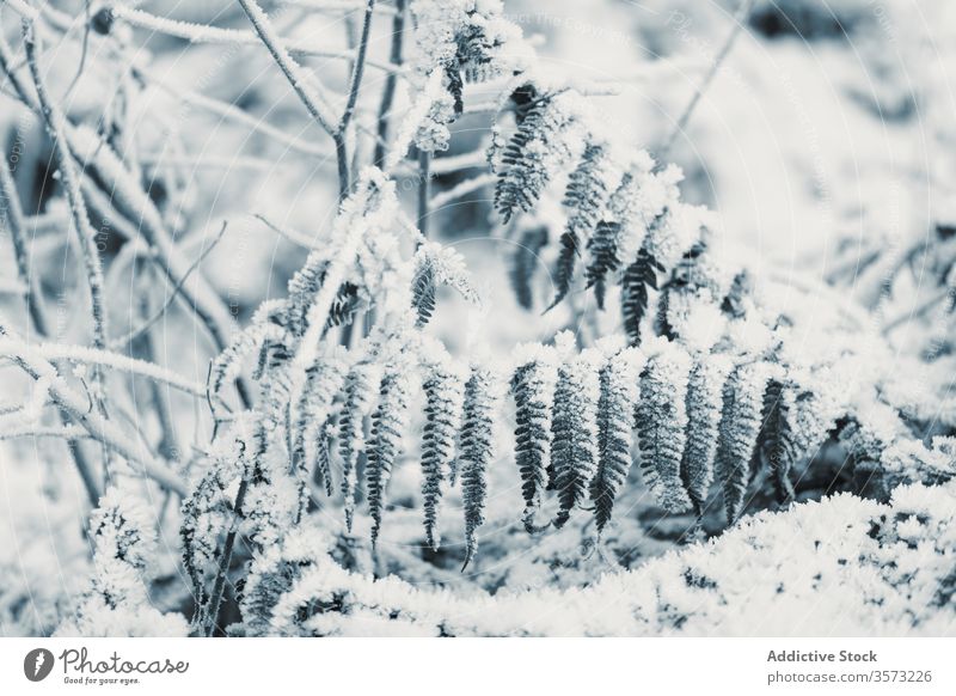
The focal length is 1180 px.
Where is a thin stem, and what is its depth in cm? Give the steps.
Pixel: (71, 185)
Endpoints: (25, 20), (104, 346)
Size in pixels = √((104 − 25)² + (346 − 20)²) = 335 px
Physical size ≈ 14.5 cm
Depth = focal length × physical size / size in pixels = 1180 × 14.5 / 335 = 51.1 cm
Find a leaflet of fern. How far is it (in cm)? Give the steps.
Pixel: (477, 453)
Endpoints: (463, 568), (479, 367)
Size in pixels = √((479 − 463)² + (568 − 367)²) = 202 px
Physical size ≈ 7.2 cm
Depth = focal length × physical size / size in pixels = 1180 × 7.2 / 202 = 42.1 cm
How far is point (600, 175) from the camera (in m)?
0.45
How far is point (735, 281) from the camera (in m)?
0.48
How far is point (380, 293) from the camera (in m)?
0.44
